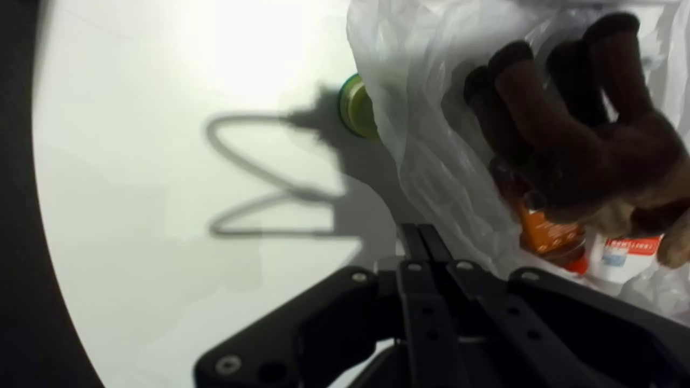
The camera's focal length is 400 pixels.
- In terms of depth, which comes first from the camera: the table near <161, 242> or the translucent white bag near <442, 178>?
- the translucent white bag
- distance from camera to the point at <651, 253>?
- about 31.7 cm
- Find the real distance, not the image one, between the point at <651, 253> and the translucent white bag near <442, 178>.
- about 19.4 cm
